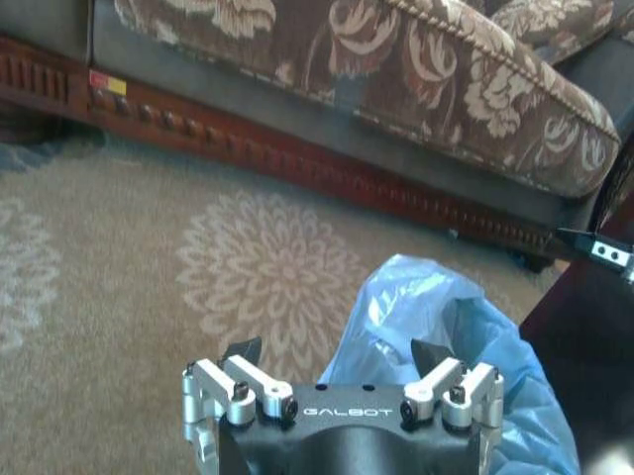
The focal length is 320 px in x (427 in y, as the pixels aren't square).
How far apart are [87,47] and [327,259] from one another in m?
0.552

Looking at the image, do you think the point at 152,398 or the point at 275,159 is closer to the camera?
the point at 152,398

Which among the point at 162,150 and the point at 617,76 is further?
the point at 617,76

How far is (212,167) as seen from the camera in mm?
816

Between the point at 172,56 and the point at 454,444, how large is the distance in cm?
64.4

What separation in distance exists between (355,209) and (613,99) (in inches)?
33.35

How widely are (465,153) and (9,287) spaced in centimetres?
84.7

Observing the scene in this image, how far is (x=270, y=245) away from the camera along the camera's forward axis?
72.5 centimetres

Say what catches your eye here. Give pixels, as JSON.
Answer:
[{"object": "bag", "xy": [436, 336]}]

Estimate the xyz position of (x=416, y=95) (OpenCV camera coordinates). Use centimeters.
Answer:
(19.0, -21.9, 64.8)

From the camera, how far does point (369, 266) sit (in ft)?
2.721

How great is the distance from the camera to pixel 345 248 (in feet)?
2.753

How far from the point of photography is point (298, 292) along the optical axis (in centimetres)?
67.2

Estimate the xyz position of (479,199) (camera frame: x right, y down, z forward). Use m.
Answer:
(0.477, -0.093, 0.971)

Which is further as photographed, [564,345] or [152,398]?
[564,345]

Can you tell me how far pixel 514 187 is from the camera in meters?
0.970

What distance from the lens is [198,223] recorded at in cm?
67.6

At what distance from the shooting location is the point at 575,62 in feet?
3.542
